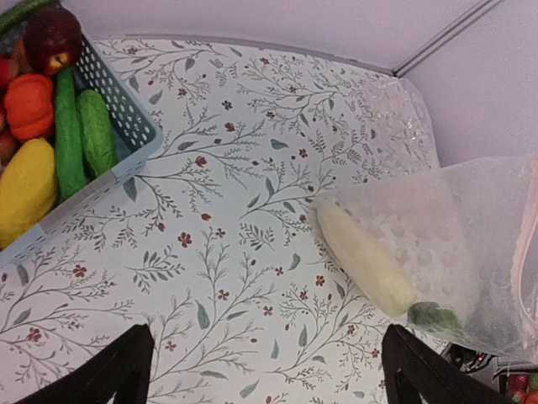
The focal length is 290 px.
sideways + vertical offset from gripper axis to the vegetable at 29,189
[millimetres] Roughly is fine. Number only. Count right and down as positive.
-223, -6
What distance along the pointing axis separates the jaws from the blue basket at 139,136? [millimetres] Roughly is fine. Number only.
228
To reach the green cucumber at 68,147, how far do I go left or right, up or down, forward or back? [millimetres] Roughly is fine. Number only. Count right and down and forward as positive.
-199, -31, +173
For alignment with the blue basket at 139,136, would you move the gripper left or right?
left
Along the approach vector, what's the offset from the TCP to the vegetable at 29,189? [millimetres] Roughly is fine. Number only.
125
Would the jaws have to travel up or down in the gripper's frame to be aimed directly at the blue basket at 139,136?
up
